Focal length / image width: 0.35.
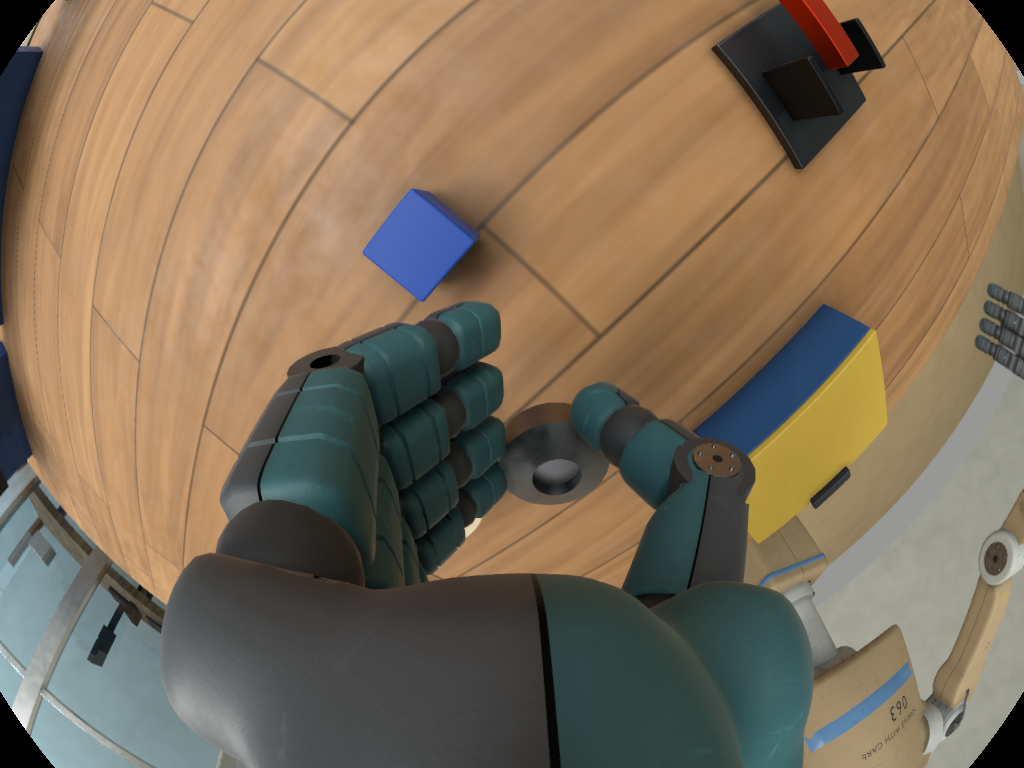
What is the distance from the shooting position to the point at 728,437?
11.53 inches

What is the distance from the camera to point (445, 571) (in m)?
0.44

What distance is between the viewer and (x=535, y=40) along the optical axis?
6.86 inches

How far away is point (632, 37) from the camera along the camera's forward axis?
0.555ft

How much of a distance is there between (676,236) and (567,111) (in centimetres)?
12.7

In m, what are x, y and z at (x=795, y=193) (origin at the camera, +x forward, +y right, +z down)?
(0.221, 0.256, -0.172)

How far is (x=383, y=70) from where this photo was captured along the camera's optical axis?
18.0cm

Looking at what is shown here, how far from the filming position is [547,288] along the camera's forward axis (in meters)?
0.27

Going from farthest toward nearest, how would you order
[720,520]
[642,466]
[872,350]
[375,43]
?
1. [872,350]
2. [375,43]
3. [642,466]
4. [720,520]

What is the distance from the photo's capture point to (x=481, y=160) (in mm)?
220

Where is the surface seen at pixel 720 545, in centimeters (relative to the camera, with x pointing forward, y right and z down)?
(7.7, 5.5, 4.3)

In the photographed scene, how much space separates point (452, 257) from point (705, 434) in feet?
0.93

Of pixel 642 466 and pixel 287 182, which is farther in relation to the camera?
pixel 287 182

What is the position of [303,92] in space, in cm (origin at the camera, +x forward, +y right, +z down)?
(18.0, -16.2, -22.6)

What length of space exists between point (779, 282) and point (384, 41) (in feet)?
1.28

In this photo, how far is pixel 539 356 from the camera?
0.29m

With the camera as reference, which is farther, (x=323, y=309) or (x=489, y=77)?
(x=323, y=309)

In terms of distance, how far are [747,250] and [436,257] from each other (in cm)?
25.6

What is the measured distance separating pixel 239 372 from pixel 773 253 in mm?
523

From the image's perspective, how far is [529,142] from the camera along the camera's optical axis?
215mm

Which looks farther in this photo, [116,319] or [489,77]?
[116,319]

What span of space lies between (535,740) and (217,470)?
0.53 m

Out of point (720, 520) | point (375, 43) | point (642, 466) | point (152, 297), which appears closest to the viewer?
point (720, 520)
